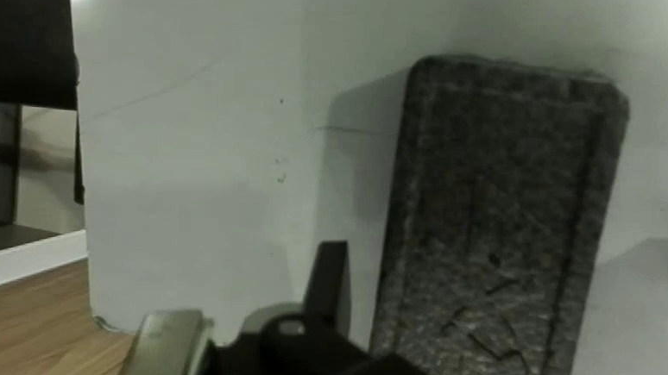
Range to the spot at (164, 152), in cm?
20.3 cm, roughly.

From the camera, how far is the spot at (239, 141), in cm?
Around 19.3 cm.

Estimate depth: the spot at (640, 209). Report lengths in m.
Depth: 0.156 m.

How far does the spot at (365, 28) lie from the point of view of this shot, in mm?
Close to 175 mm.

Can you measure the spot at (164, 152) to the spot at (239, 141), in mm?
Looks like 26 mm.

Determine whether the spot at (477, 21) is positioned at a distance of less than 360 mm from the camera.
Yep.

